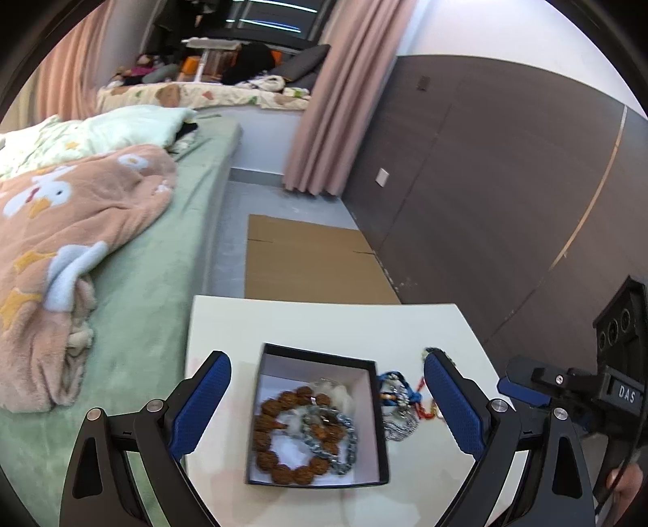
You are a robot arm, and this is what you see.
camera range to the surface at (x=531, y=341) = 20.4 in
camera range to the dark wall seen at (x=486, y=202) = 27.3 in
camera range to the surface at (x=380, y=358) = 11.6 in
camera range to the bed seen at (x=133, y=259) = 10.9 in
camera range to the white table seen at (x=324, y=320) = 12.3 in
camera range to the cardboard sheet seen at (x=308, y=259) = 44.7 in
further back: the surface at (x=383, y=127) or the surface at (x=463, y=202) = The surface at (x=383, y=127)
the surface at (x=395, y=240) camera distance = 46.2 in
